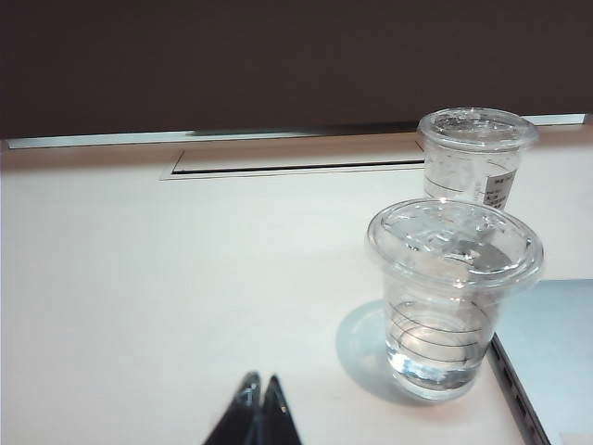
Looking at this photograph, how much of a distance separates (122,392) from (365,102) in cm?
57.4

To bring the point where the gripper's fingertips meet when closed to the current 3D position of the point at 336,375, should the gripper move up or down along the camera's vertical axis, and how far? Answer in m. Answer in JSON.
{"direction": "down", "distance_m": 0.070}

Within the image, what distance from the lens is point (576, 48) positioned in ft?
2.19

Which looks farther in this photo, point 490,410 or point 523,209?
point 523,209

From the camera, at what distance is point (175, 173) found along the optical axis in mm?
628

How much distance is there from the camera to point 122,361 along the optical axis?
319 millimetres

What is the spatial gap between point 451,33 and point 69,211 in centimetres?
60.5

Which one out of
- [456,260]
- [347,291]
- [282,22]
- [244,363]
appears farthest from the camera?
[282,22]

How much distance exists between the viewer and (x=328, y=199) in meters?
0.54

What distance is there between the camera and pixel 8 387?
30.1cm

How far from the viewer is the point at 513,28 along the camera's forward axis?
2.133ft

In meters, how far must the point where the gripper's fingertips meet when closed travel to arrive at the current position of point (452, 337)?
0.17

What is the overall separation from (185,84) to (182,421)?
0.56 meters

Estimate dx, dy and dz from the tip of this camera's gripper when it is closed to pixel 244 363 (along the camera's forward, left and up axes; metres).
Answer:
(0.217, 0.035, -0.066)

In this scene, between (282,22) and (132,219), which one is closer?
(132,219)

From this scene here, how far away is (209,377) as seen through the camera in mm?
302

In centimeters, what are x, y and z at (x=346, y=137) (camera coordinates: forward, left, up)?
(73.8, -7.5, 15.1)

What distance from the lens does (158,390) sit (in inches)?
11.59

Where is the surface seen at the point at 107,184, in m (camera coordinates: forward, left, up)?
(0.605, 0.283, 0.057)

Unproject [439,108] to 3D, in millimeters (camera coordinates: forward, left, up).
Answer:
(720, -231, 196)

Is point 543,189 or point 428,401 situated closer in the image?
point 428,401

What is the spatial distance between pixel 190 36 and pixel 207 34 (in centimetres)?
2.6

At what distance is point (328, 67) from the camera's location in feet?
2.21

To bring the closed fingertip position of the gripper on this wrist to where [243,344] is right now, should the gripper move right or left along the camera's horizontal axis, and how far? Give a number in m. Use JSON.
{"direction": "left", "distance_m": 0.038}

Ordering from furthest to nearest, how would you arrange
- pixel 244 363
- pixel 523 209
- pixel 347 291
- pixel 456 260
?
1. pixel 523 209
2. pixel 347 291
3. pixel 244 363
4. pixel 456 260

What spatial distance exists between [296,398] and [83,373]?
15.8 cm

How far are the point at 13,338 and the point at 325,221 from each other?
316mm
